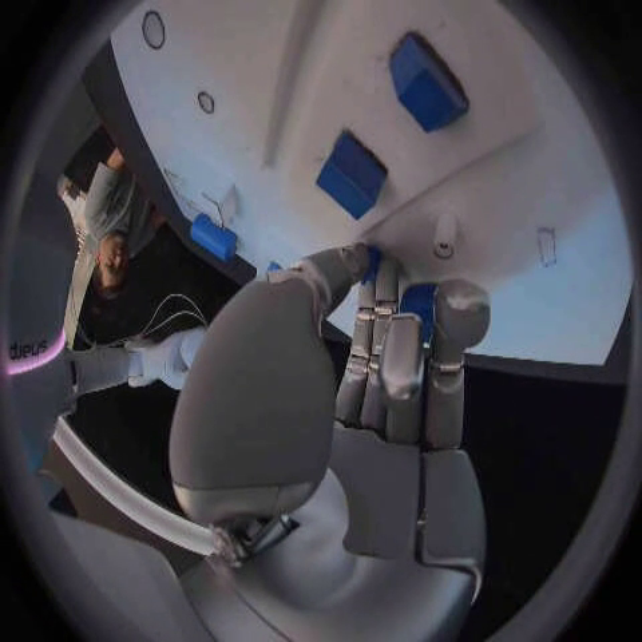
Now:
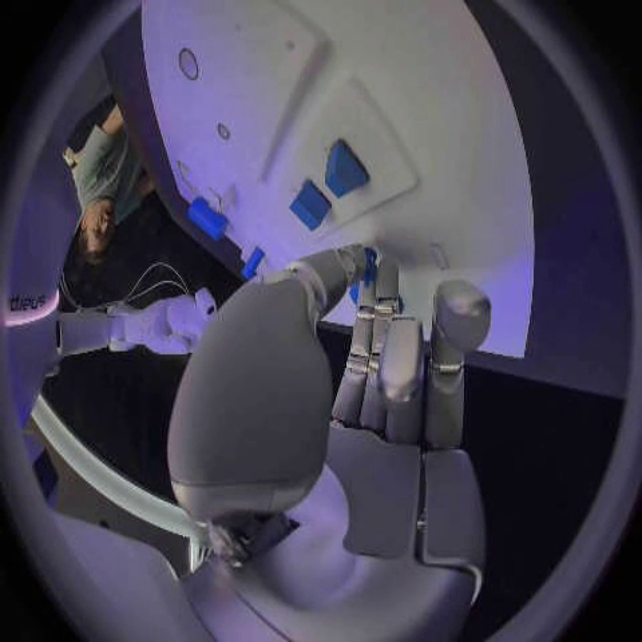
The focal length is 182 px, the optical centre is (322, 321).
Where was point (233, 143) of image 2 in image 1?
[220, 114]
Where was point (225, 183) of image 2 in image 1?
[221, 184]
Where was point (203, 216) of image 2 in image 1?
[207, 234]
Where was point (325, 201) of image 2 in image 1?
[377, 164]
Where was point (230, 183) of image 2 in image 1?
[228, 183]
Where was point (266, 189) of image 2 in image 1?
[276, 176]
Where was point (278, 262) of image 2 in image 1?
hidden
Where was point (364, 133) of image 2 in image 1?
[453, 23]
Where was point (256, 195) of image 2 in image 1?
[262, 191]
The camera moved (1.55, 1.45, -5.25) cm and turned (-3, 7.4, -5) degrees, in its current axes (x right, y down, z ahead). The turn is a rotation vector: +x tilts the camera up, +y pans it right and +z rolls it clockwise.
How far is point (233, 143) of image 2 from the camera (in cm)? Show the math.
Same point in image 1: (220, 114)
Lens distortion: too large to triangulate
Depth ≈ 10.5 cm
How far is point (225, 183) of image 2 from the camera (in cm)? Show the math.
Same point in image 1: (221, 184)
Lens distortion: too large to triangulate
Depth ≈ 15.5 cm
